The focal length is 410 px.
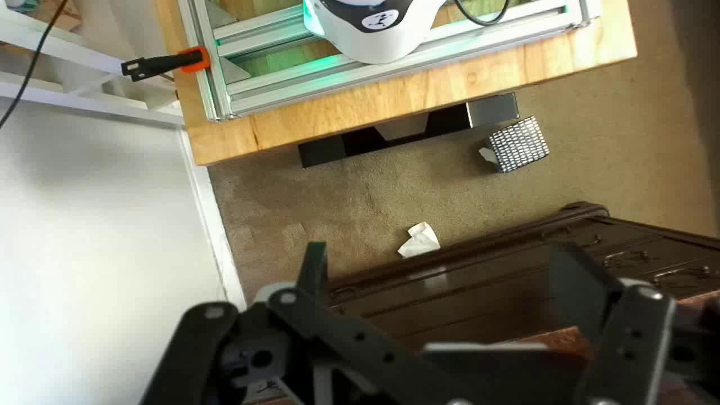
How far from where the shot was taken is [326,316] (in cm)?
10.2

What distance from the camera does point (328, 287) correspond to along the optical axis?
1.239m

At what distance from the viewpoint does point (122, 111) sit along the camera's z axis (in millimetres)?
1011

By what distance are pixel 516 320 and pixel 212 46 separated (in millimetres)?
540

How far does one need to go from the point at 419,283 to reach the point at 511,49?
2.030 feet

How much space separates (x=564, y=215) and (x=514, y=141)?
24.9 cm

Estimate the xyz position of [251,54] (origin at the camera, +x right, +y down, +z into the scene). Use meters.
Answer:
(-0.149, -0.200, 0.547)

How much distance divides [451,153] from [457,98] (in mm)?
746

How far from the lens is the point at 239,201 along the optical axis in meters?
1.366

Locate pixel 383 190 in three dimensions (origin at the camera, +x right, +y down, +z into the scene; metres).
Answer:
(0.065, -0.045, 1.301)

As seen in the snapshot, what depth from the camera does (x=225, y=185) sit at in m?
1.368

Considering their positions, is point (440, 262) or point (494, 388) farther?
point (440, 262)

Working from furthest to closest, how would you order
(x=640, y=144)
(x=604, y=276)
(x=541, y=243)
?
1. (x=640, y=144)
2. (x=541, y=243)
3. (x=604, y=276)

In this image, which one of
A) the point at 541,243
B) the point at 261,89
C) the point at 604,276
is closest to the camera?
the point at 604,276

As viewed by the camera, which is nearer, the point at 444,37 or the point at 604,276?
the point at 604,276

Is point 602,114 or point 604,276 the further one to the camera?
point 602,114

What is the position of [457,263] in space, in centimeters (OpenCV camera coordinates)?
(24.9, 15.4, 109.0)

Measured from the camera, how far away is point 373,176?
1.302m

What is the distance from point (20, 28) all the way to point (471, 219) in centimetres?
111.4

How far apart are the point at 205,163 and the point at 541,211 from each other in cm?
103.9

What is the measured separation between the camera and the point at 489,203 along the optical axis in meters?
1.275

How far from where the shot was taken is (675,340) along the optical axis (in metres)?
0.110

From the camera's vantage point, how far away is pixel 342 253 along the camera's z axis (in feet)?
4.370
